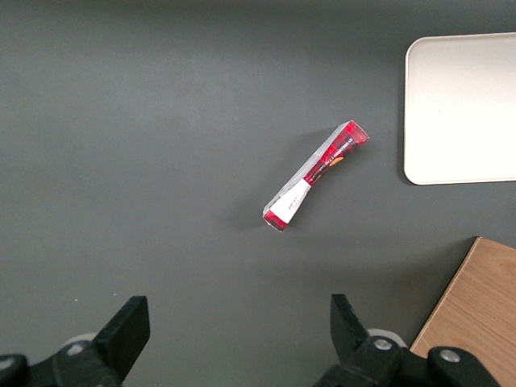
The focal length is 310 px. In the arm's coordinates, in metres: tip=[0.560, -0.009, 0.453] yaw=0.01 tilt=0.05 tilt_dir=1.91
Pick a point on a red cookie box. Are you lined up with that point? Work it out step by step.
Red cookie box: at (315, 176)
Spot straight below the gripper: (256, 196)
Error right in the image ≈ 0.096 m
Error up in the image ≈ 0.045 m
Image right, in the arm's axes = (cos(yaw), sin(yaw)) = (cos(0.01), sin(0.01)) = (1.000, 0.010)
Image up, in the arm's axes = (-sin(yaw), cos(yaw)) = (-0.010, 1.000)
Move = error right * image right + error up * image up = 0.096 * (1.000, 0.010) + 0.045 * (-0.010, 1.000) = (0.096, 0.046) m
New position = tip + move = (0.560, -0.009) + (0.096, 0.046) = (0.656, 0.037) m
Length of the move = sqrt(0.096^2 + 0.046^2) = 0.106 m
Lined up (within 0.02 m)? 0.106 >= 0.02, so no
